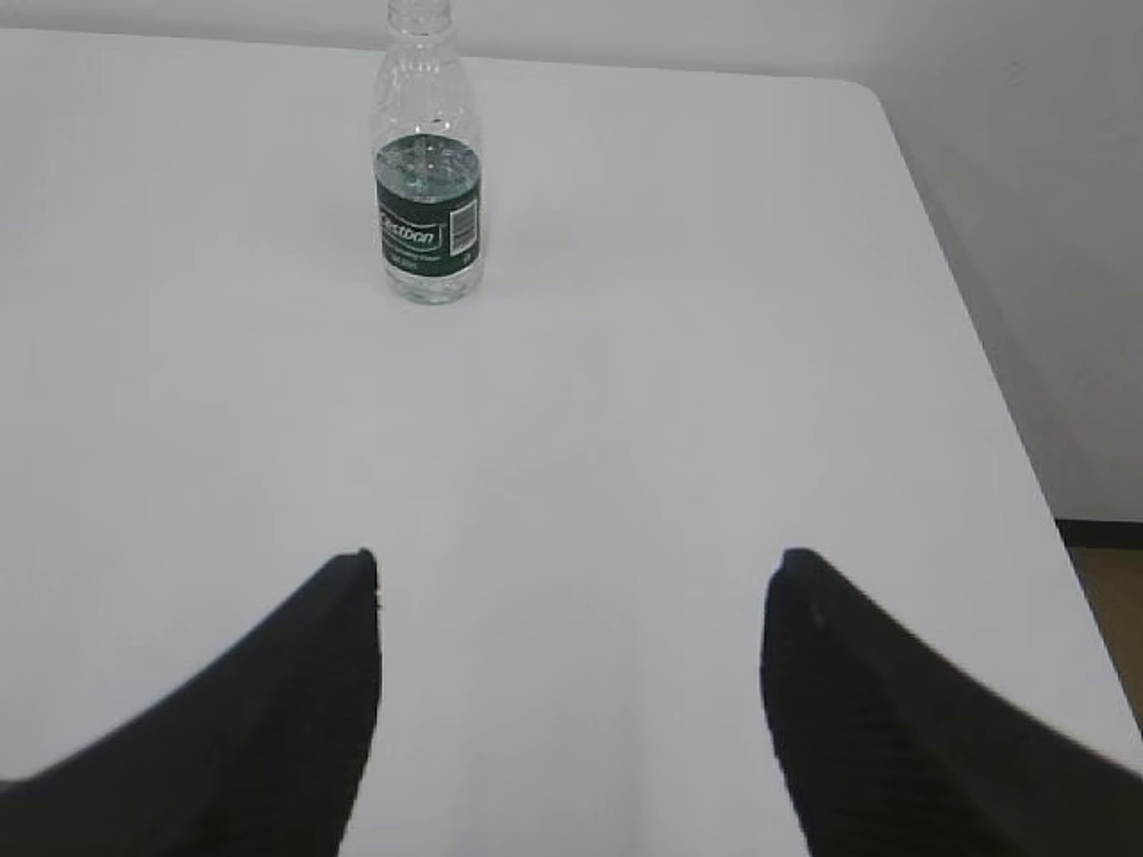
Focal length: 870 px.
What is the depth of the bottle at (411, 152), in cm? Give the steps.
Physical size ≈ 5.5 cm
Edges: (372, 153), (481, 151)
Size in pixels = sqrt((481 - 372)^2 + (153 - 151)^2) = 109 px
Depth = focal length * physical size / size in pixels = 870 * 5.5 / 109 = 43.9 cm
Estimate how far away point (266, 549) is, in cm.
40.5
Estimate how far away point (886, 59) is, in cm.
71.4
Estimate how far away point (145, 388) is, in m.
0.459
